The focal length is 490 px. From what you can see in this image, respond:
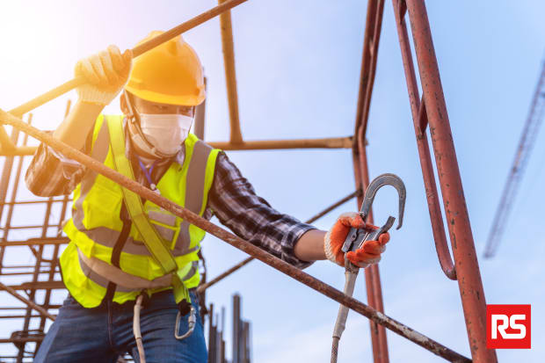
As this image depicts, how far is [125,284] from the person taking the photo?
2492 mm

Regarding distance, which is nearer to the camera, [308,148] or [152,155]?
[152,155]

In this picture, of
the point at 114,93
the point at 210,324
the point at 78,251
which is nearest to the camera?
the point at 114,93

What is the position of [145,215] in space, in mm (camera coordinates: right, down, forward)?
(-638, 172, 2477)

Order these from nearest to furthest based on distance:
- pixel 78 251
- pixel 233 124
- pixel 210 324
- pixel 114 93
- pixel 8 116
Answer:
1. pixel 8 116
2. pixel 114 93
3. pixel 78 251
4. pixel 233 124
5. pixel 210 324

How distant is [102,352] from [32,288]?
3613mm

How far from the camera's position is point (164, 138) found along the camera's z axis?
2656 millimetres

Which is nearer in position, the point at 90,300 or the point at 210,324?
the point at 90,300

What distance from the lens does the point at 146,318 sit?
97.7 inches

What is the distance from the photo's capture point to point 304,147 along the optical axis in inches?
191

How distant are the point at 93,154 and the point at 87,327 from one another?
2.92 ft

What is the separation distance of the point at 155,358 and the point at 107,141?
115 centimetres

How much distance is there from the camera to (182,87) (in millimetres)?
2957

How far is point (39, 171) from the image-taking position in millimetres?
2441

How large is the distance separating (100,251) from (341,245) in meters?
1.31

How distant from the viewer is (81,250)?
8.52 feet

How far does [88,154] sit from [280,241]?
44.9 inches

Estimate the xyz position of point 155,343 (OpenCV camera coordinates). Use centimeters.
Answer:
(-57, 78, 238)

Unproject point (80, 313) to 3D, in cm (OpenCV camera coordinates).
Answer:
(-97, 67, 249)

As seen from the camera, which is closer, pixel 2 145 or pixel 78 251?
pixel 78 251

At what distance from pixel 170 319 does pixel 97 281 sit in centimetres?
42

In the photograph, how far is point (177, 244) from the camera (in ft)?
8.59

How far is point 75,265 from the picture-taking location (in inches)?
103
